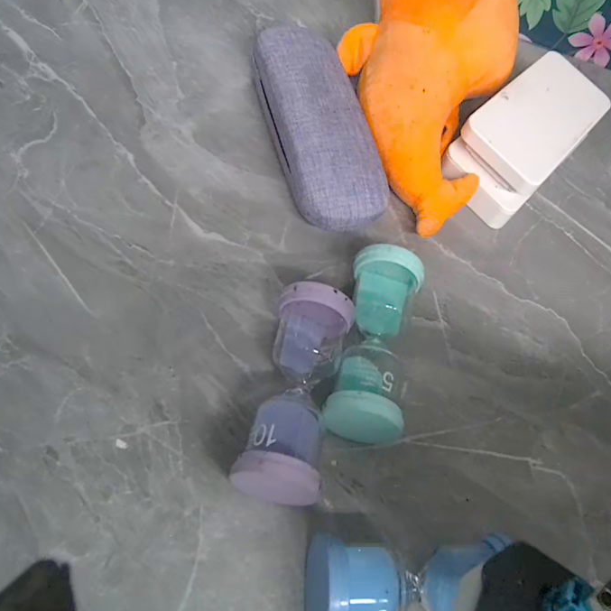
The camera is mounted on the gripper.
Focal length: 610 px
Q1. Moving sideways, through which edge could the white box @ (543, 113) leave the frame only after the longer trip: left or right?
A1. Left.

Q2. Suppose you trimmed away the right half of the picture. Would most of the orange plush remain?
A2. No.

